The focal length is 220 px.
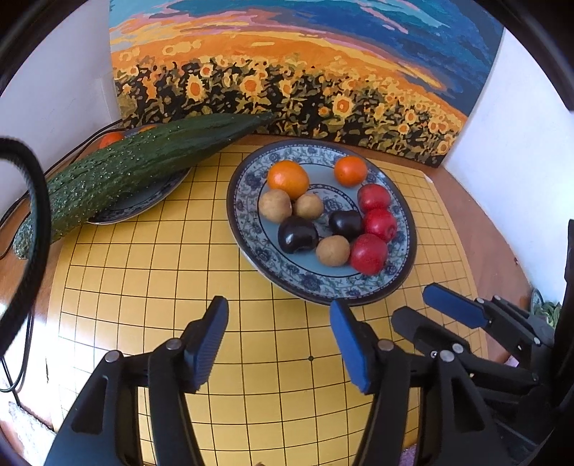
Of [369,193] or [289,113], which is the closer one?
[369,193]

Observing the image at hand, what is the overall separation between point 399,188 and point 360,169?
0.087 metres

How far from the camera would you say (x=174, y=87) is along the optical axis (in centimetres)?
17.9

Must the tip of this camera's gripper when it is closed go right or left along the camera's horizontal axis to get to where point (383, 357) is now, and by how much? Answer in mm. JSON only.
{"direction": "right", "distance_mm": 40}

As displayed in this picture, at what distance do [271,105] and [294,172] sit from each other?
115 mm

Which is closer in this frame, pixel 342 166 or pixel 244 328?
pixel 244 328

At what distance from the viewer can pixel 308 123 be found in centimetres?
23.9

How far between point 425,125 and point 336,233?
0.243 metres

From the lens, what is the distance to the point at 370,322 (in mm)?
155

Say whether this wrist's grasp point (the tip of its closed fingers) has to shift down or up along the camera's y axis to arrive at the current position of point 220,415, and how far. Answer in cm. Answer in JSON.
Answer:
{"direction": "down", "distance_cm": 7.8}

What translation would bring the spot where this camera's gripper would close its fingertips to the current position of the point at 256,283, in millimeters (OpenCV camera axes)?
(-15, -7, 28)

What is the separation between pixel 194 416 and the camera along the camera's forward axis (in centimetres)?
10.5

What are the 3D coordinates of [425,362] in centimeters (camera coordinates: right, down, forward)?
(5.8, 4.6, 6.2)

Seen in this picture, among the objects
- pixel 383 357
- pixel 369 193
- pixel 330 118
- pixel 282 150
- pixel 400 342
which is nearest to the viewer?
pixel 383 357

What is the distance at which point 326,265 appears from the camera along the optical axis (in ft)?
0.544

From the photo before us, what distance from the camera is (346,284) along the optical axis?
0.518ft

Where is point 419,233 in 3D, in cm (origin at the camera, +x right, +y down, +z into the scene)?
(16.0, -1.2, 20.8)

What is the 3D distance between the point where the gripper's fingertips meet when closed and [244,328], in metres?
0.034

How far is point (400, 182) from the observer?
24.4 cm

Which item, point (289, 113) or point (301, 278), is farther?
point (289, 113)

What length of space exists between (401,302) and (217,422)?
0.174m

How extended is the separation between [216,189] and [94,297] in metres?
0.146

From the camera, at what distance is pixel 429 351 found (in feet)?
0.278

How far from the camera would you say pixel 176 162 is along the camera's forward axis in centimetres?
15.5

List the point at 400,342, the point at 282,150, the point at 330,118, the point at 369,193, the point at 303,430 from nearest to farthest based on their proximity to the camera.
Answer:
the point at 303,430 < the point at 400,342 < the point at 369,193 < the point at 282,150 < the point at 330,118

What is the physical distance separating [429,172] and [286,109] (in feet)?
0.829

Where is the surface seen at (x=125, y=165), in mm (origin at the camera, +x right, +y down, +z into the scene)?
(-116, -61, 131)
